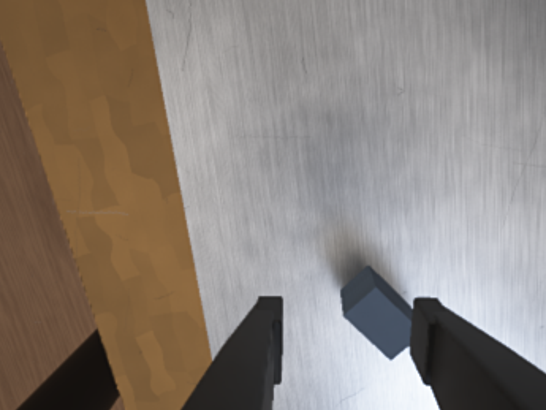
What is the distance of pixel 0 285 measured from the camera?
3.556 ft

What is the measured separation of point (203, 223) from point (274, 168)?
47 millimetres

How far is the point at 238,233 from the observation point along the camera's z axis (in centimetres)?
22.9

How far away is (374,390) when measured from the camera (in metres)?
0.241

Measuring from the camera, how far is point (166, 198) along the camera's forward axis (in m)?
0.229

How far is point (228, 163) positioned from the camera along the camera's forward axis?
222mm

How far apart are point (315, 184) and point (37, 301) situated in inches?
42.11

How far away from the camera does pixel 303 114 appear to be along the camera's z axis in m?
0.213

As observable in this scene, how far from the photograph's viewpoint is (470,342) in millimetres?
102

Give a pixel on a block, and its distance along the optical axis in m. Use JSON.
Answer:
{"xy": [377, 312], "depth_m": 0.200}

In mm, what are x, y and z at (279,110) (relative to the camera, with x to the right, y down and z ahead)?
(3, -45, 214)

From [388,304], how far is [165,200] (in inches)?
4.77

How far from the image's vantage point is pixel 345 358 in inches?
9.40

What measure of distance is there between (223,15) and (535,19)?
13.9 cm

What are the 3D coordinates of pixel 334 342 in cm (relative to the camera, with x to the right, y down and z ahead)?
(3.4, 7.5, 23.7)
